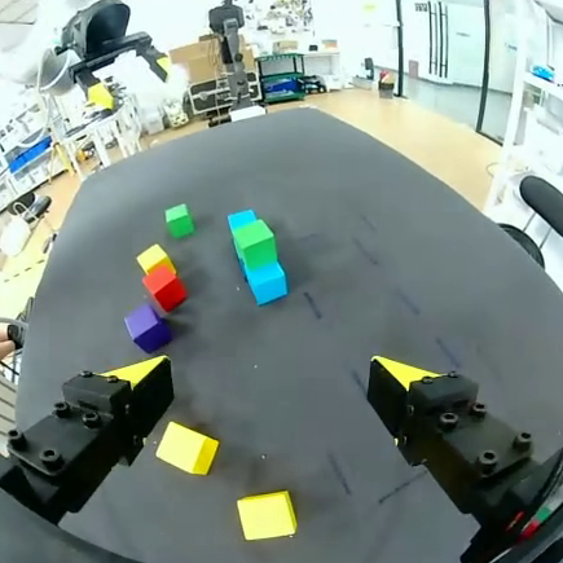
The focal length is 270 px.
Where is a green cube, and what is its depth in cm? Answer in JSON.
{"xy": [255, 247], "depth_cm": 23.4}
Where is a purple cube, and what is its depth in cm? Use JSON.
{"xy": [149, 331], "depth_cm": 21.7}
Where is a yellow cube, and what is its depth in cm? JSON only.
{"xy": [189, 449], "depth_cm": 14.4}
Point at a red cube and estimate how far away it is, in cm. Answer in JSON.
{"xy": [161, 281], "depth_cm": 25.2}
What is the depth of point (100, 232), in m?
0.385
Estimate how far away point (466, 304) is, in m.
0.226
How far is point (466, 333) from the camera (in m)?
0.206
